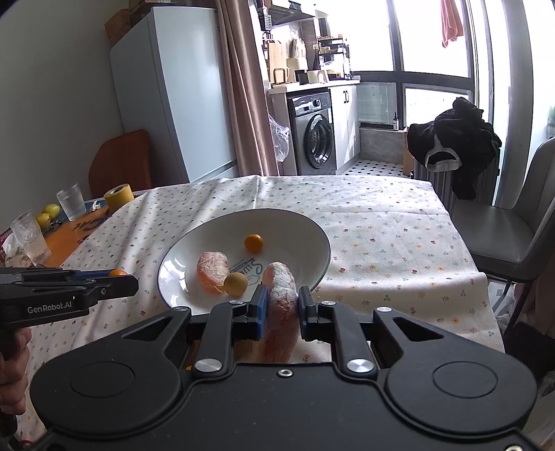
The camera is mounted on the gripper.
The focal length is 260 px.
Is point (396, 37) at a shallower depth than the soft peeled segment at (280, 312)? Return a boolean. False
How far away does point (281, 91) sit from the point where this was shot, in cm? 147.4 cm
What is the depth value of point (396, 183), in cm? 49.0 cm
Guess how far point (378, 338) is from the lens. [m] 0.079 m
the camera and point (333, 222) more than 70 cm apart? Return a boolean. False
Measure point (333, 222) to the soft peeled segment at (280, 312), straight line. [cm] 29.2 cm
